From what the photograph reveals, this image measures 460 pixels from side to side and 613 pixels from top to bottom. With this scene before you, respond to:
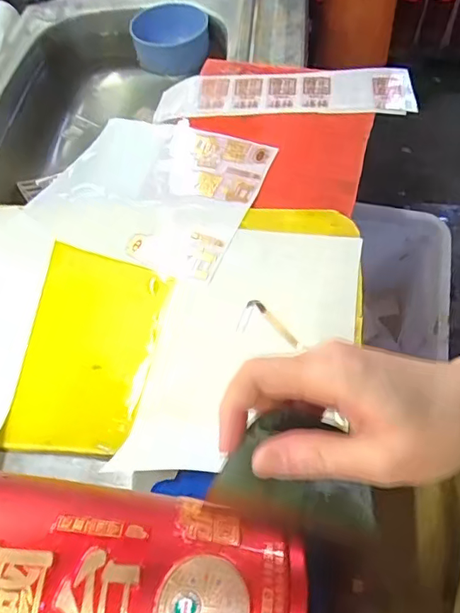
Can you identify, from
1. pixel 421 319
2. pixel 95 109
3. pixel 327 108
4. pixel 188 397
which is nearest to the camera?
pixel 188 397

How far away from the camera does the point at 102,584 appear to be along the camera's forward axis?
198 millimetres

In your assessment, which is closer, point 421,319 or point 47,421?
point 47,421

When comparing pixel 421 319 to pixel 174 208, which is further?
pixel 421 319

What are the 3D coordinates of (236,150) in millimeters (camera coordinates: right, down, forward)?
(7, -167, 520)

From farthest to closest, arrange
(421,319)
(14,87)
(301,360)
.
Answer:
(421,319) > (14,87) > (301,360)

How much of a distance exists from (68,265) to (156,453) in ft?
0.669

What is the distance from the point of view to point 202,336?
0.404m

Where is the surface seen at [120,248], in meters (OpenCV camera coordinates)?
(-0.103, -0.055, 0.459)

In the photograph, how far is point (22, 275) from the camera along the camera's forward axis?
1.489ft

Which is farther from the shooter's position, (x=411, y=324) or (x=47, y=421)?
(x=411, y=324)

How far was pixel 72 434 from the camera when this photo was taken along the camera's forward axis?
366 mm

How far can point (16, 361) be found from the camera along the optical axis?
416mm

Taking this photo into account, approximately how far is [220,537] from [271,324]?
8.14 inches

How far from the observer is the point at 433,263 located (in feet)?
3.635

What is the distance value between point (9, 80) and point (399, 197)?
1.198 metres

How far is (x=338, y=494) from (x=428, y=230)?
955 millimetres

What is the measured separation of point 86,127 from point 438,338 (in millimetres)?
704

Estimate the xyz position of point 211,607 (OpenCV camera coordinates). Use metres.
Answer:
(-0.008, 0.126, 0.200)

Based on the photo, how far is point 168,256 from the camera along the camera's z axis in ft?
1.471

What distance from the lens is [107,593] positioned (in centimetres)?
19.7

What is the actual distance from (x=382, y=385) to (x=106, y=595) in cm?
15.1

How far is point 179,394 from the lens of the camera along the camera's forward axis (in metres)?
0.387
